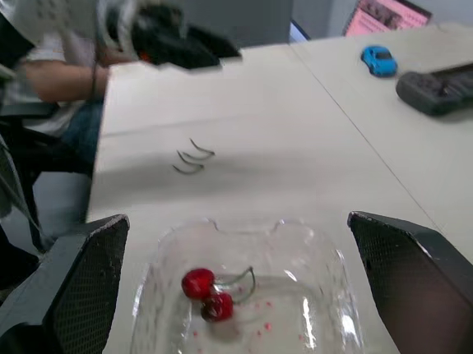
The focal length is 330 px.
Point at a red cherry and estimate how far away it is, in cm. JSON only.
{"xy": [198, 281], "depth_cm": 29.9}
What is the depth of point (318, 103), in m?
0.535
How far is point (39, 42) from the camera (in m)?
0.309
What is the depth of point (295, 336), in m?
0.280
